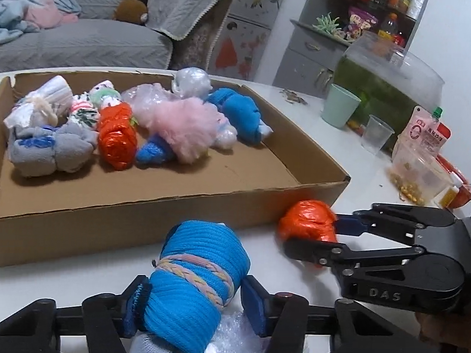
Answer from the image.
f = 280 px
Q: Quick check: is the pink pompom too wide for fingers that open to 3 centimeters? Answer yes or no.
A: yes
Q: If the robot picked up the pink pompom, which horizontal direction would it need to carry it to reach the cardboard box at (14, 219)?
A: left
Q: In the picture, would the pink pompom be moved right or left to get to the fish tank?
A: right
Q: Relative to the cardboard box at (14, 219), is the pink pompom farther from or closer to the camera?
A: farther
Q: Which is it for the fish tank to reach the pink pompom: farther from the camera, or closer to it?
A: closer
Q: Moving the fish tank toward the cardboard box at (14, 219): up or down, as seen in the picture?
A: down
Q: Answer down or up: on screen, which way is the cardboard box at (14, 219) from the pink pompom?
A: down
